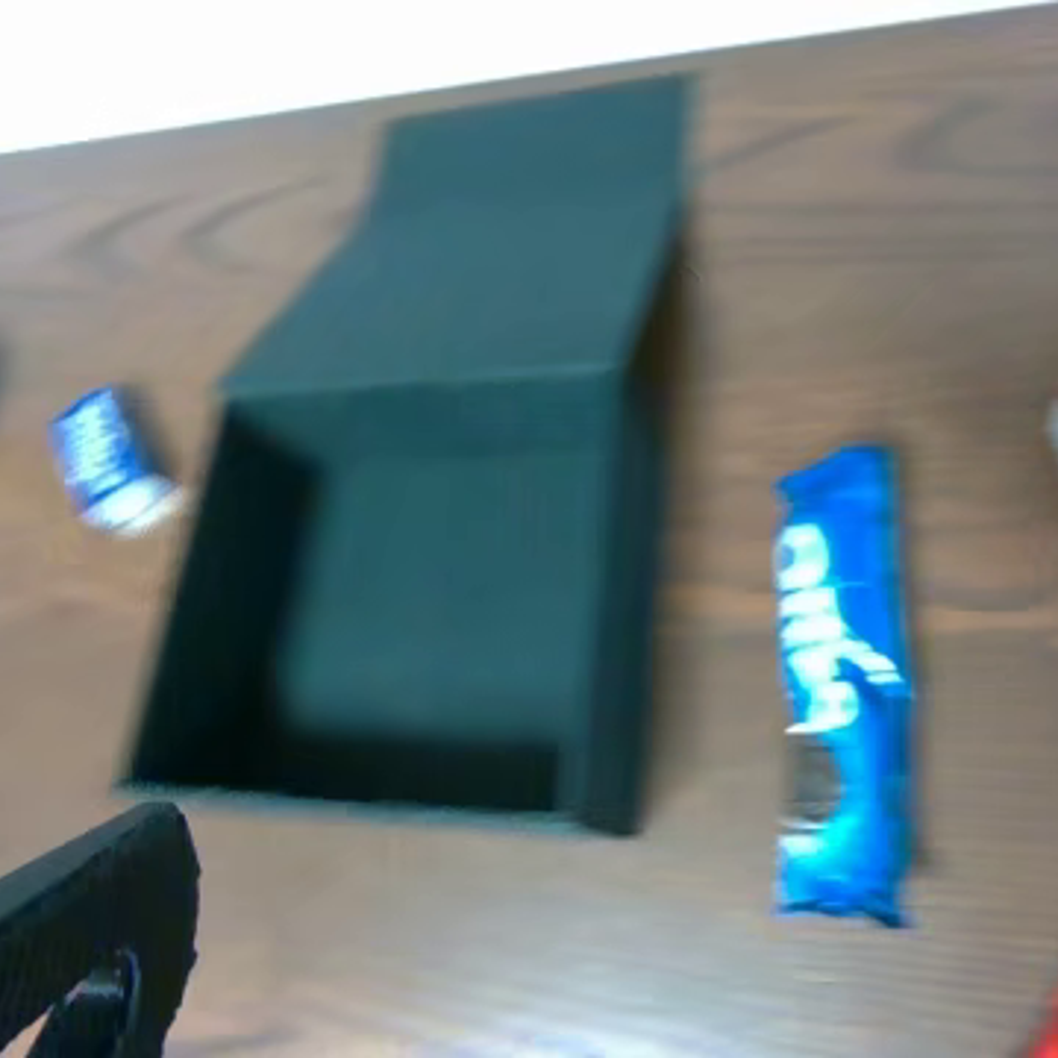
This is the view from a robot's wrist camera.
approx. length of the blue Oreo pack seen at x=844, y=847: 0.18 m.
grip width for the blue Oreo pack seen at x=844, y=847: 0.05 m.
